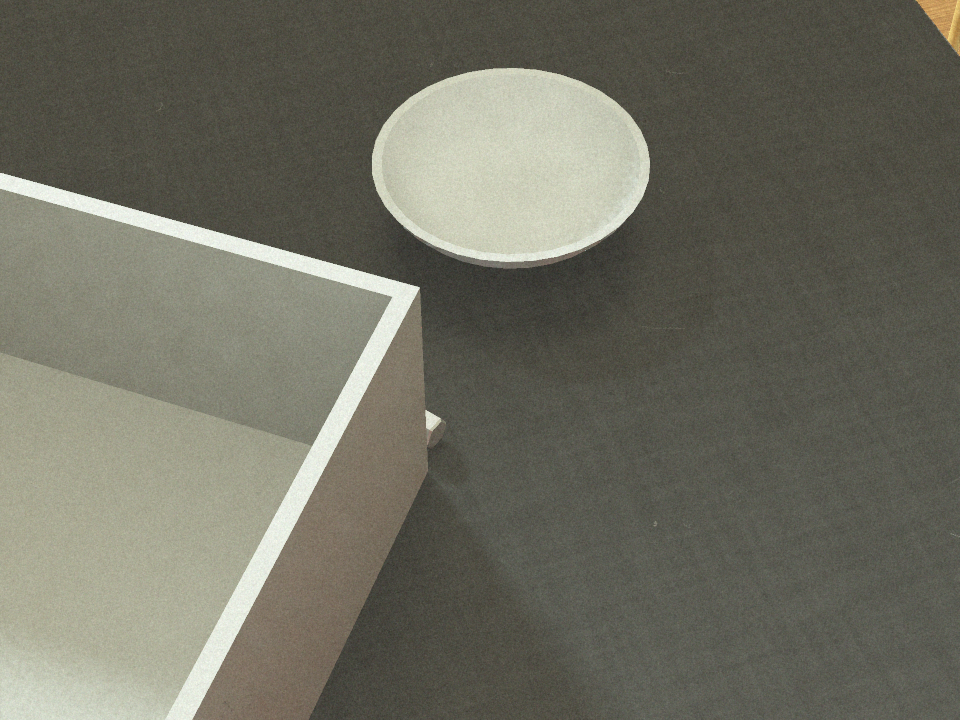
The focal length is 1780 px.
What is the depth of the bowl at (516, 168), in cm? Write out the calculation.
True size ~ 8.4 cm
Opposite edges: (372, 168), (649, 168)
Size in pixels = 649 - 372 = 277 px
Distance = focal length * true size / size in pixels = 1780 * 8.4 / 277 = 54.0 cm
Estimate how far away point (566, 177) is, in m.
0.56
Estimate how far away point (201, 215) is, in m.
0.55
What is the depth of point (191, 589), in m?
0.46
